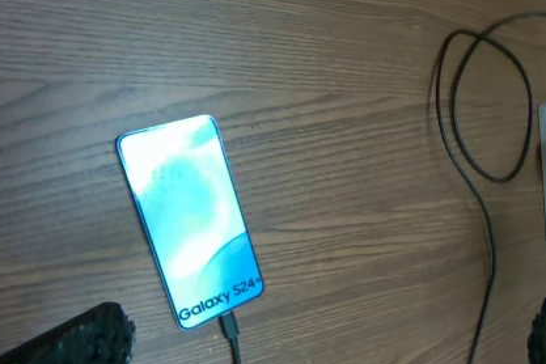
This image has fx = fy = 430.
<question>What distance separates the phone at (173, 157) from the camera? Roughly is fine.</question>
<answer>The depth is 32 centimetres.</answer>
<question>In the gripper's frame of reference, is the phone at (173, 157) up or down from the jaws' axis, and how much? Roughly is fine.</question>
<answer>Move the gripper 6 centimetres down.</answer>
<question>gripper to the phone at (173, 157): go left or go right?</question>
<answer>Left!</answer>
